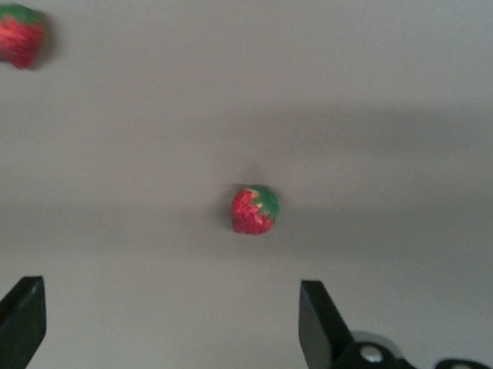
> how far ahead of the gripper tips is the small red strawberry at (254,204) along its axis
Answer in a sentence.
The gripper's remaining advance to be level with the small red strawberry at (254,204) is 4.8 inches.
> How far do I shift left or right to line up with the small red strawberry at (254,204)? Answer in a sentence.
Centering the tool tip on the small red strawberry at (254,204) calls for a sideways translation of 1.8 inches right.
